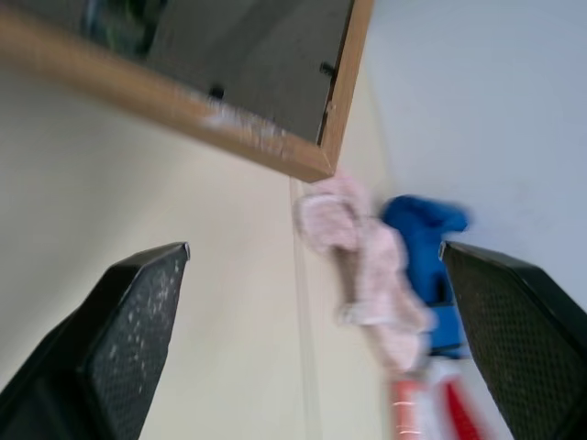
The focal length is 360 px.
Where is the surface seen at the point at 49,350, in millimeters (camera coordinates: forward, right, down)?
(57, -38, 21)

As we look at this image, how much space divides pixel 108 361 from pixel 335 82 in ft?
0.38

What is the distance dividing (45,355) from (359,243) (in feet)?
1.16

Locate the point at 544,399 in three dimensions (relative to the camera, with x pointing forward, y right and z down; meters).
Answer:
(0.063, 0.045, 0.032)

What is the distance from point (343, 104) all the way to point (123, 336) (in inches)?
4.27

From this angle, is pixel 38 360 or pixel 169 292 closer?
pixel 38 360

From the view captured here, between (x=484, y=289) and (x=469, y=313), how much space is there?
1.1 cm

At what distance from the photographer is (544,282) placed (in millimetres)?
69

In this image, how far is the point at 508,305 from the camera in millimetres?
72

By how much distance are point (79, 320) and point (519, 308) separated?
3.13 inches

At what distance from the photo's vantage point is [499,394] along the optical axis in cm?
7.5

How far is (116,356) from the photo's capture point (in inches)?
2.39

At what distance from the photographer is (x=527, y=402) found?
0.07 meters

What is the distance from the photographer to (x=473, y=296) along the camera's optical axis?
3.40 inches

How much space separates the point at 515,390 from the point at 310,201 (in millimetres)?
315

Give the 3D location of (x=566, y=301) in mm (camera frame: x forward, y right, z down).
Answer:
(65, 50, 15)

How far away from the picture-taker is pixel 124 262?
75mm

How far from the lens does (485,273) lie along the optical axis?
80mm

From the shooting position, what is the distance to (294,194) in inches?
14.52

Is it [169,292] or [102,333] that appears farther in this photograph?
[169,292]
